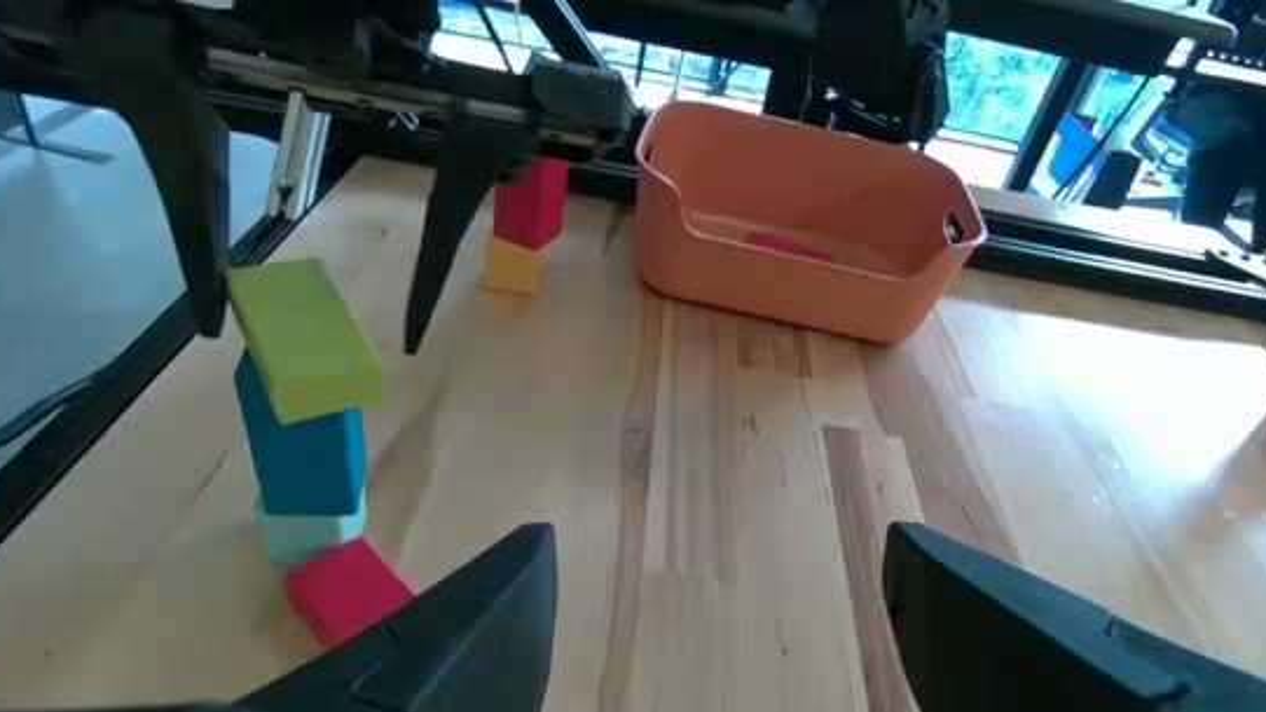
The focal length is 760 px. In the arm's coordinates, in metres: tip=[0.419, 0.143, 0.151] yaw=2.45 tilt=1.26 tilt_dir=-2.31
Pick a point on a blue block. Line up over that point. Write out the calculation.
Blue block: pixel (307, 453)
Where the gripper would land: below the image
Error right in the image ≈ -0.108 m
Error up in the image ≈ 0.108 m
Image right, in the arm's axes = (cos(yaw), sin(yaw)) = (cos(2.45), sin(2.45)) = (-0.770, 0.638)
Image up, in the arm's axes = (-sin(yaw), cos(yaw)) = (-0.638, -0.770)
Move = error right × image right + error up × image up = -0.108 × (-0.770, 0.638) + 0.108 × (-0.638, -0.770) = (0.014, -0.152) m
Target = tip + move = (0.419, 0.143) + (0.014, -0.152) = (0.433, -0.009) m
Distance to move = √(0.014² + (-0.152)²) = 0.153 m
Lined up before the move (within 0.02 m)? 0.153 ≥ 0.02, so no
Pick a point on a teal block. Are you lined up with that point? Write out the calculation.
Teal block: pixel (298, 537)
Where the gripper would land: below the image
Error right in the image ≈ -0.118 m
Error up in the image ≈ 0.110 m
Image right, in the arm's axes = (cos(yaw), sin(yaw)) = (cos(2.45), sin(2.45)) = (-0.770, 0.638)
Image up, in the arm's axes = (-sin(yaw), cos(yaw)) = (-0.638, -0.770)
Move = error right × image right + error up × image up = -0.118 × (-0.770, 0.638) + 0.110 × (-0.638, -0.770) = (0.021, -0.160) m
Target = tip + move = (0.419, 0.143) + (0.021, -0.160) = (0.440, -0.017) m
Distance to move = √(0.021² + (-0.160)²) = 0.161 m
Lined up (within 0.02 m)? 0.161 ≥ 0.02, so no
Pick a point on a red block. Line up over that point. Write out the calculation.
Red block: pixel (345, 589)
Where the gripper would land: below the image
Error right in the image ≈ -0.098 m
Error up in the image ≈ 0.093 m
Image right, in the arm's axes = (cos(yaw), sin(yaw)) = (cos(2.45), sin(2.45)) = (-0.770, 0.638)
Image up, in the arm's axes = (-sin(yaw), cos(yaw)) = (-0.638, -0.770)
Move = error right × image right + error up × image up = -0.098 × (-0.770, 0.638) + 0.093 × (-0.638, -0.770) = (0.016, -0.134) m
Target = tip + move = (0.419, 0.143) + (0.016, -0.134) = (0.435, 0.009) m
Distance to move = √(0.016² + (-0.134)²) = 0.135 m
Lined up before the move (within 0.02 m)? 0.135 ≥ 0.02, so no
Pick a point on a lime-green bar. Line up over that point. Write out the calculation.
Lime-green bar: pixel (312, 352)
Where the gripper would land: below the image
Error right in the image ≈ -0.100 m
Error up in the image ≈ 0.102 m
Image right, in the arm's axes = (cos(yaw), sin(yaw)) = (cos(2.45), sin(2.45)) = (-0.770, 0.638)
Image up, in the arm's axes = (-sin(yaw), cos(yaw)) = (-0.638, -0.770)
Move = error right × image right + error up × image up = -0.100 × (-0.770, 0.638) + 0.102 × (-0.638, -0.770) = (0.012, -0.142) m
Target = tip + move = (0.419, 0.143) + (0.012, -0.142) = (0.431, 0.001) m
Distance to move = √(0.012² + (-0.142)²) = 0.143 m
Lined up before the move (within 0.02 m)? 0.143 ≥ 0.02, so no
